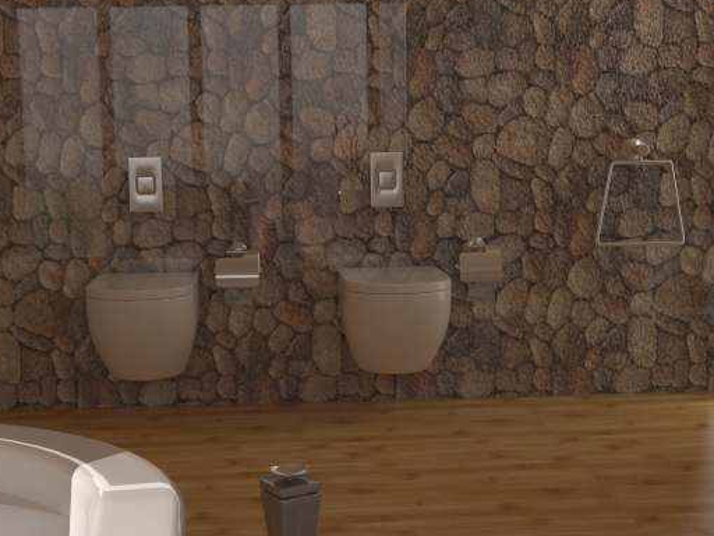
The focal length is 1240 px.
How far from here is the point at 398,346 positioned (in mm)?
4196

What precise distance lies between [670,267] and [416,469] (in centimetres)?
150

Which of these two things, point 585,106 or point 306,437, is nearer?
point 306,437

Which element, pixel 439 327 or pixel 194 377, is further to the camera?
pixel 194 377

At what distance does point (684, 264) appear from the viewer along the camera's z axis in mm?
4683

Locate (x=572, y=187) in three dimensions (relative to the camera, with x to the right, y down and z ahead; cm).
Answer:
(80, -30, 462)

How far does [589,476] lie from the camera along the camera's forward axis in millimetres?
3648

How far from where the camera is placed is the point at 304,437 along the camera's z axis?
414 centimetres

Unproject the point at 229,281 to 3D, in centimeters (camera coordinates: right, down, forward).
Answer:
(-46, 5, 441)

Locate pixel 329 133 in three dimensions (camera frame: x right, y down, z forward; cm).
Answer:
(-10, -49, 453)

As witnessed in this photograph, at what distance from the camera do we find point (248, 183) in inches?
178

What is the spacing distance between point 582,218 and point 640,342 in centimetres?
53

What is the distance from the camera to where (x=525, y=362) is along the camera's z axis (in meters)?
4.68

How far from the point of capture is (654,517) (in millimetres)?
3270

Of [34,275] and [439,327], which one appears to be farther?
[34,275]

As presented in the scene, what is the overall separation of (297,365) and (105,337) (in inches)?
31.8

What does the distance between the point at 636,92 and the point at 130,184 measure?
188 centimetres

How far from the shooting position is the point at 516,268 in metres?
4.64

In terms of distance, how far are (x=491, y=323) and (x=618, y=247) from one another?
548 millimetres

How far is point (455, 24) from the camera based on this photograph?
4.52 meters

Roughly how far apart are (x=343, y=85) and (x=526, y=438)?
4.70ft
